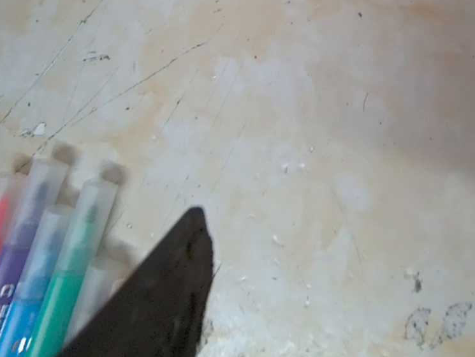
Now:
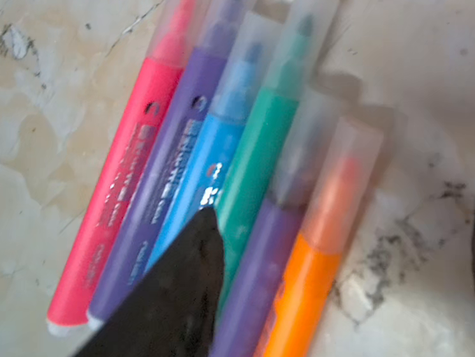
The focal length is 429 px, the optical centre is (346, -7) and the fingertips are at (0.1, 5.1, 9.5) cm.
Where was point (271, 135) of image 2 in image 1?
[62, 308]
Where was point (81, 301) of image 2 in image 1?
out of view
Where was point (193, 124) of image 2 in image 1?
[2, 309]
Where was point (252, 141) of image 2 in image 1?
[47, 316]
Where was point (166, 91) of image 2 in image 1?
out of view
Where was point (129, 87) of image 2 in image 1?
out of view
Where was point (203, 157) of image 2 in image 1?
[9, 336]
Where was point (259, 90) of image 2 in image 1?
[53, 272]
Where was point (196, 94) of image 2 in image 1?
[4, 283]
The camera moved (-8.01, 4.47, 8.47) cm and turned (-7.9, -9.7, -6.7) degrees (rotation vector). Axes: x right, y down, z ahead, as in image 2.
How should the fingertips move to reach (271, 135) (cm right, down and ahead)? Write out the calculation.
In image 1: (62, 308)
Lens distortion: small
With the camera's turn undone = (62, 308) rotated by (7.9, 9.7, 6.7) degrees = (148, 177)
Parallax in x = 148 - 271 = -123 px
Pixels from centre = 148 - 346 = -198 px
Depth = (focal length × move right - pixels from centre × move ahead) / parallax = (429 × (-8.01) - (-198) × 8.47) / (-123) = (-3436.29 - (-1677.06)) / (-123) = -1759.23 / (-123) = 14.3 cm
Right of the camera ≈ -2.5 cm
Down from the camera ≈ 4.4 cm
Offset = (right, down, depth) - fingertips = (-2.5, 4.4, 14.3) - (0.1, 5.1, 9.5) = (-2.6, -0.7, 4.8) cm
Is that point where the fingertips would close? no
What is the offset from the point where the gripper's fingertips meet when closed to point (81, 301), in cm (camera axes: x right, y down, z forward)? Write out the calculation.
In image 1: out of view, so can't triangulate
Depth ≈ 15.5 cm
Right of the camera ≈ -9.6 cm
Down from the camera ≈ 10.4 cm
Offset = (right, down, depth) - fingertips = (-9.6, 10.4, 15.5) - (0.1, 5.1, 9.5) = (-9.7, 5.3, 6.0) cm
Is that point where the fingertips would close? no
